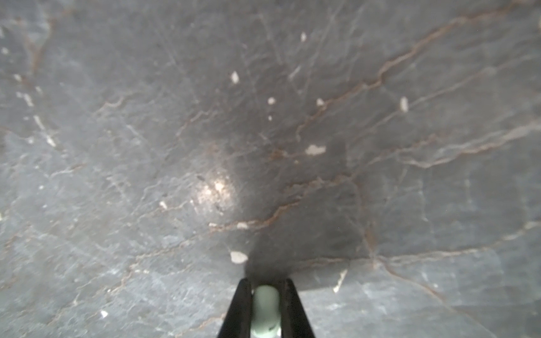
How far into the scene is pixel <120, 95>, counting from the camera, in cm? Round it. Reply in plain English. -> About 7 centimetres from the camera.
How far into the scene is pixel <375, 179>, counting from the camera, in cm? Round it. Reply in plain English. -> About 7 centimetres from the camera.
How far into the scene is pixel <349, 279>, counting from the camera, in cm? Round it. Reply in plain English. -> About 9 centimetres from the camera.
